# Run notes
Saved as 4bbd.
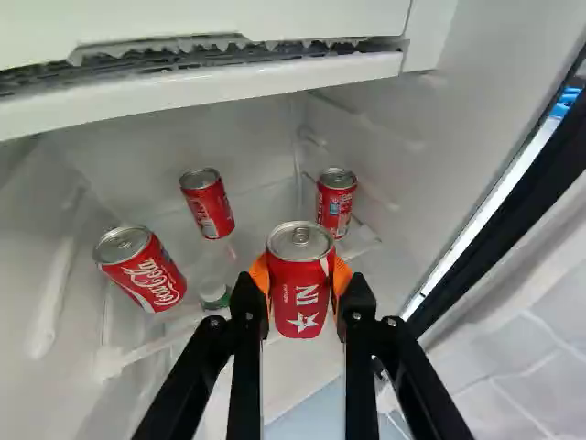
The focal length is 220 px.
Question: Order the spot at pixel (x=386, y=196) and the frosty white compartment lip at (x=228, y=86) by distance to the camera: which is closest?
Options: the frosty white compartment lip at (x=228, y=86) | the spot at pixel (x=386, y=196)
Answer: the frosty white compartment lip at (x=228, y=86)

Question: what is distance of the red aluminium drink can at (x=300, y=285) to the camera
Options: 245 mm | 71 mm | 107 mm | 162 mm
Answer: 162 mm

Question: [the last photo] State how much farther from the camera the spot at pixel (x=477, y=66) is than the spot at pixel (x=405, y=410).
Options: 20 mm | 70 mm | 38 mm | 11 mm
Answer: 70 mm

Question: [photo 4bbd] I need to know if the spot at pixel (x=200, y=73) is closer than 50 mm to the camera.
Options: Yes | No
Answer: No

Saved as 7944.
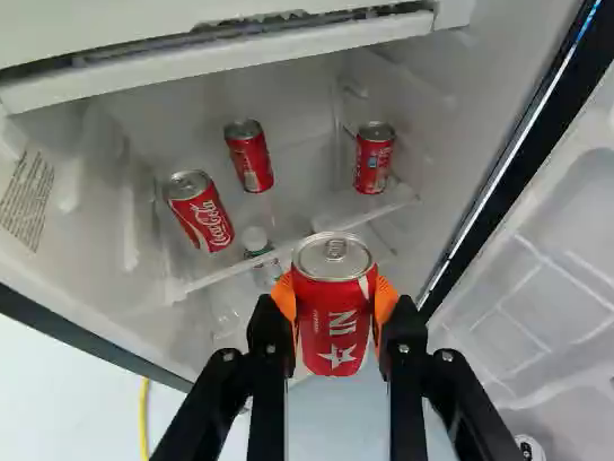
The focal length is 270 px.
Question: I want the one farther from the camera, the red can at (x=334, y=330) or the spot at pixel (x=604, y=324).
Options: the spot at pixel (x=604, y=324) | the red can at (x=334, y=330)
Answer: the spot at pixel (x=604, y=324)

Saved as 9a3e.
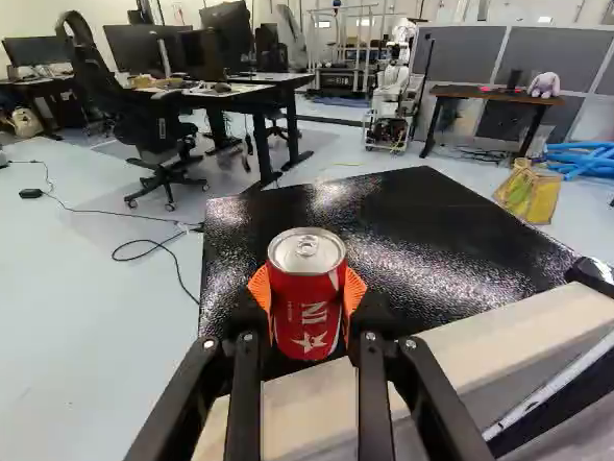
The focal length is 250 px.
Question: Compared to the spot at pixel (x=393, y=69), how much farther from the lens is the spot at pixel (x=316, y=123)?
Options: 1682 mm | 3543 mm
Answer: 1682 mm

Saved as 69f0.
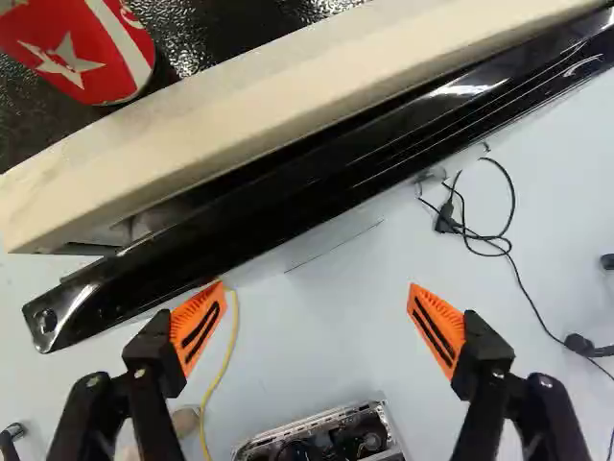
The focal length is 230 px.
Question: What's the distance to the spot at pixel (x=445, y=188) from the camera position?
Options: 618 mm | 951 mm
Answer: 951 mm

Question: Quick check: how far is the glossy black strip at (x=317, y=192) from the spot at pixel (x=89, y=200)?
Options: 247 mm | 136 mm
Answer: 136 mm

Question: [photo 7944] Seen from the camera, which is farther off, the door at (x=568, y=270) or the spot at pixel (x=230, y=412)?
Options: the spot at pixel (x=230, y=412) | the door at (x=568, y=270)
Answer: the door at (x=568, y=270)

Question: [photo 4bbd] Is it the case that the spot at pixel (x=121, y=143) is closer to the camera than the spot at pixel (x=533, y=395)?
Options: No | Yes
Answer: No

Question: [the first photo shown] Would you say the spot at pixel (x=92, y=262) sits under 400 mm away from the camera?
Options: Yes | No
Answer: Yes

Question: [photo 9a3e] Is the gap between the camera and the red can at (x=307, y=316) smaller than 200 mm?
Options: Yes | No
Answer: Yes

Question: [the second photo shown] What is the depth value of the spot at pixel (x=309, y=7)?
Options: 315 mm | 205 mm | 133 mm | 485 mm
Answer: 205 mm

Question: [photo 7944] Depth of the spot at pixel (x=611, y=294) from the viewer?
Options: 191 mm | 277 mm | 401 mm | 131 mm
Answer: 191 mm

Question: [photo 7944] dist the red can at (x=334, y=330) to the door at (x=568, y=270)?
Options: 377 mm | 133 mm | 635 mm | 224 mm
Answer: 224 mm

